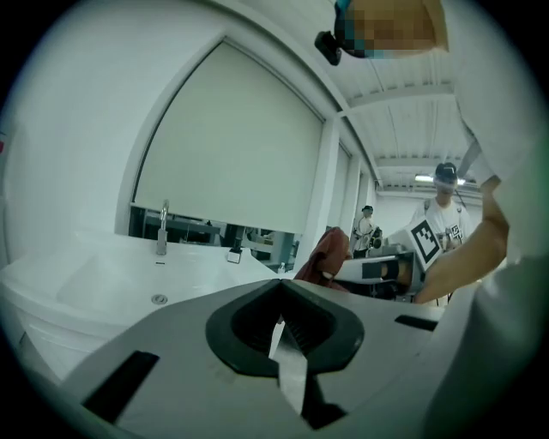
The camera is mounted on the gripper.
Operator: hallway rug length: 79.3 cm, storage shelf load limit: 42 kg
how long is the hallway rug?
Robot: the hallway rug is 79.3 cm long.
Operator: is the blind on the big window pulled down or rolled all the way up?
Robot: it's pulled most of the way down, with a small gap at the bottom.
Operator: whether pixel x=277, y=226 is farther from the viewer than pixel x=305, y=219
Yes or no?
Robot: No.
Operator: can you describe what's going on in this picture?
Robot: this is a wide, fisheye view of a bright white room with a sink and a window behind it. a person close to the camera is reaching in, with a device on their arm that has a black and white square marker, and there's something dark red near their hand. a couple of other people are standing in the background.
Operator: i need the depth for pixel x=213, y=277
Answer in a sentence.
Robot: From the look of it, pixel x=213, y=277 is 0.51 metres from the camera.
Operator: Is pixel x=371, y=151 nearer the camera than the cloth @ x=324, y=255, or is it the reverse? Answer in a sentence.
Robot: From the camera's viewpoint, the closer of pixel x=371, y=151 and the cloth @ x=324, y=255 is the cloth @ x=324, y=255.
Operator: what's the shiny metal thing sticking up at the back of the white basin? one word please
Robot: faucet
